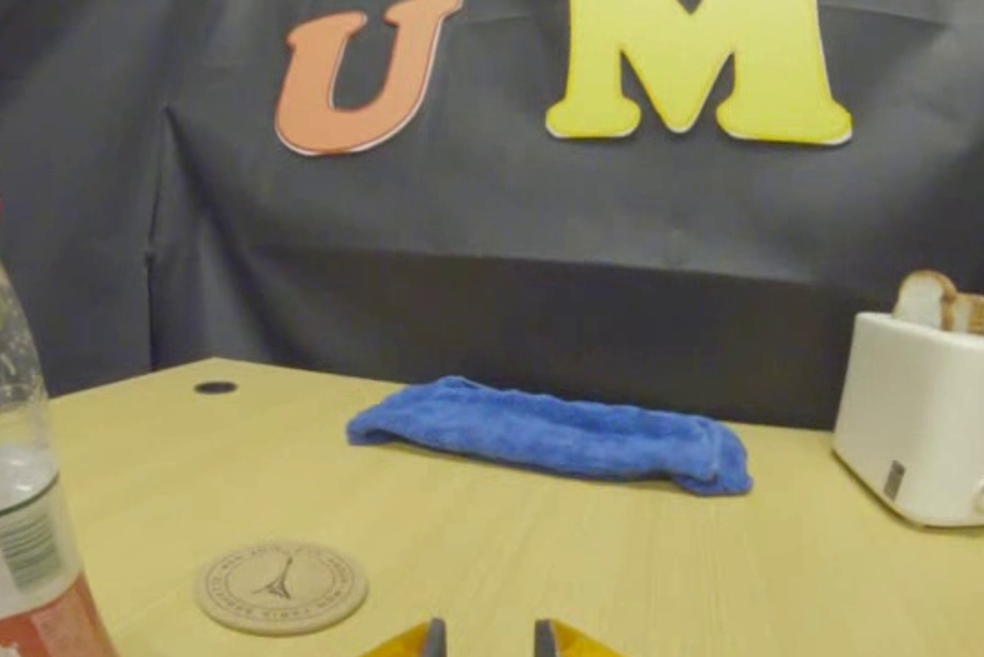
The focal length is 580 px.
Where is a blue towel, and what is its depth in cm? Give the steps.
Location: (590, 439)
Edge pixels: (375, 405), (744, 460)
Span in the image = sqrt((744 - 375)^2 + (460 - 405)^2) = 373 px
Physical span: about 36.3 cm
Distance from the camera = focal length * physical span / span in the image = 580 * 36.3 / 373 = 56.4 cm
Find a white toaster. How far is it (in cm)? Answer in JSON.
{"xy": [944, 381], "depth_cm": 33.0}
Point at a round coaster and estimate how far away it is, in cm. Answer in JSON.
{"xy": [282, 590], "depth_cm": 27.1}
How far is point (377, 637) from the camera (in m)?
0.246
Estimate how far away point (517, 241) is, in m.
0.676
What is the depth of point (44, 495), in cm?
12.3
